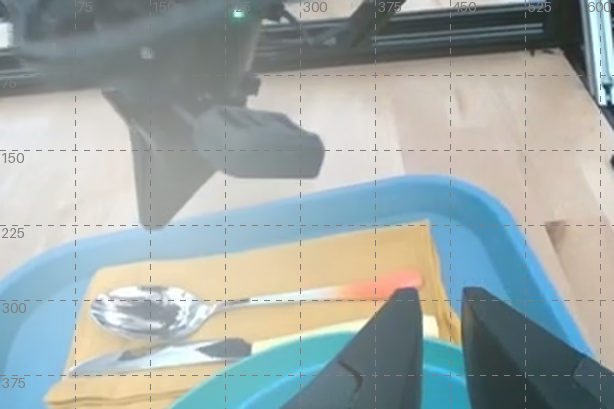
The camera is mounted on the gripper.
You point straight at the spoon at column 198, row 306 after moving 0.128m left and 0.123m down.
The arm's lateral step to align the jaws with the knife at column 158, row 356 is 0.145m left.
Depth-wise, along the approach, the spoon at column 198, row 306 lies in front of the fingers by 0.213m.
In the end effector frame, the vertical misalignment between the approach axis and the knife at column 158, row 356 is 0.140m down.
